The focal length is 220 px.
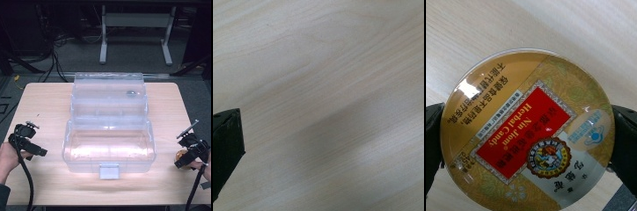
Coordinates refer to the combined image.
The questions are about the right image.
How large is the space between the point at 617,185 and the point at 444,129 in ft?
0.470

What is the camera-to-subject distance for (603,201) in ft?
0.571

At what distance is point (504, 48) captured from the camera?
0.488 ft

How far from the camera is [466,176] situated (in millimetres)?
82

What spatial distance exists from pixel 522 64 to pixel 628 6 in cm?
11.5

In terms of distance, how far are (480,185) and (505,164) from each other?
1.2cm

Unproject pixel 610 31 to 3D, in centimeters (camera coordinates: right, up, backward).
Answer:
(5.3, 5.0, -15.5)

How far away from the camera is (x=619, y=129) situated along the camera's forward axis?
0.089m

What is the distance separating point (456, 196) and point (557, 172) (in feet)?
0.358

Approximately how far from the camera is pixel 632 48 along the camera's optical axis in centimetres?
15.9

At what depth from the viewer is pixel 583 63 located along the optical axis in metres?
0.157

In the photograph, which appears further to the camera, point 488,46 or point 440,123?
point 488,46

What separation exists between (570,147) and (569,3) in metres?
0.107

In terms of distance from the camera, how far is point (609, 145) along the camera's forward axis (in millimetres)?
87

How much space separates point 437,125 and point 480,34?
85 millimetres

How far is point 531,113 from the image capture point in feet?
0.264

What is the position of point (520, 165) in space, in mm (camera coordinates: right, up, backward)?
(-4, -23, -83)

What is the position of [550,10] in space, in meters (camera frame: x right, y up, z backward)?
(0.012, 0.064, -0.149)

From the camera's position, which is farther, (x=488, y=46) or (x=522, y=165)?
(x=488, y=46)

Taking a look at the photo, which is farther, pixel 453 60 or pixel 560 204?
pixel 453 60

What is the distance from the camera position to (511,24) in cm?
14.7
